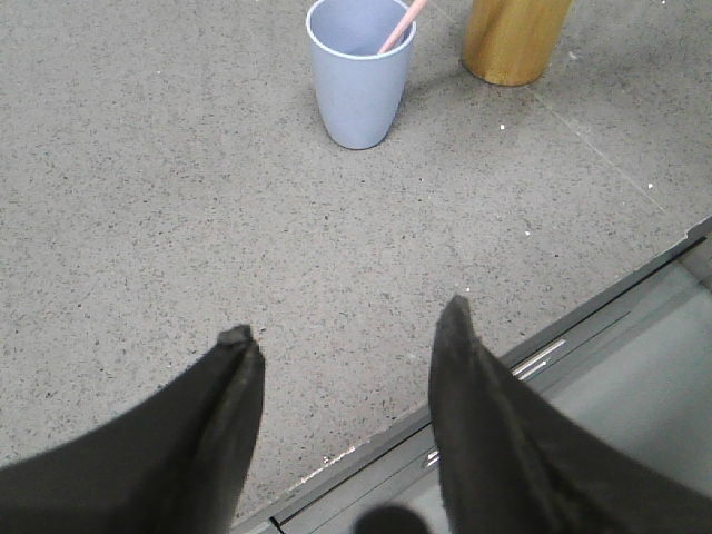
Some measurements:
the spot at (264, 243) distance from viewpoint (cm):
41
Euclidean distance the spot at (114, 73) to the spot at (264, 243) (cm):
24
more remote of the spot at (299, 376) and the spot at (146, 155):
spot at (146, 155)
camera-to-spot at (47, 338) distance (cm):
37
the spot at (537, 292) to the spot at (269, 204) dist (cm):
21
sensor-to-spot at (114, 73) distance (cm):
51
